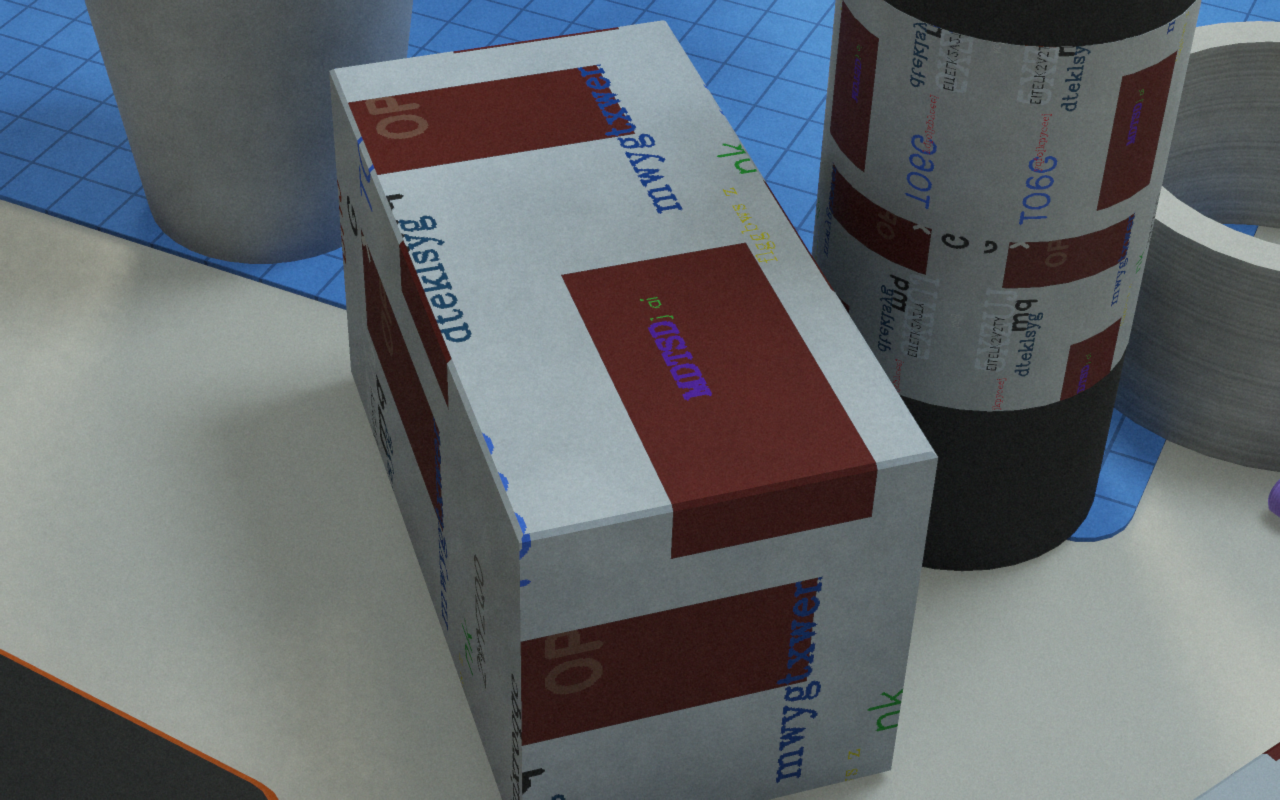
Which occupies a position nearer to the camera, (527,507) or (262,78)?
(527,507)

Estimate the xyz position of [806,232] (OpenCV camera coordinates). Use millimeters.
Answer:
(37, -37, 510)

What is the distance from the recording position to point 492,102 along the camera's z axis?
0.413 meters

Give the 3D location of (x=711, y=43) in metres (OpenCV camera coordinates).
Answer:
(0.018, -0.089, 0.570)

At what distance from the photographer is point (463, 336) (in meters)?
0.362

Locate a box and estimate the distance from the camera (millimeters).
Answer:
(625, 425), 347 millimeters

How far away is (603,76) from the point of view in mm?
421

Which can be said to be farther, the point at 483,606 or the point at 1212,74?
the point at 1212,74

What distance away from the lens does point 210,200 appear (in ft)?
1.587

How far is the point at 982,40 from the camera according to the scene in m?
0.356

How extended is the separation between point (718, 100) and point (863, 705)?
0.213m

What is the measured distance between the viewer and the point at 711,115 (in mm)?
412

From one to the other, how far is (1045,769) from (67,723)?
0.168 meters

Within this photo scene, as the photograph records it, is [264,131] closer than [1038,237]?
No

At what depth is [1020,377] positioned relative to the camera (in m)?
0.399

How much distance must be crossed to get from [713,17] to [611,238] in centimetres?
21.0

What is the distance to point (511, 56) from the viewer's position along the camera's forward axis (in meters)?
0.425

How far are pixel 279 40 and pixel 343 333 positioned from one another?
0.213 feet
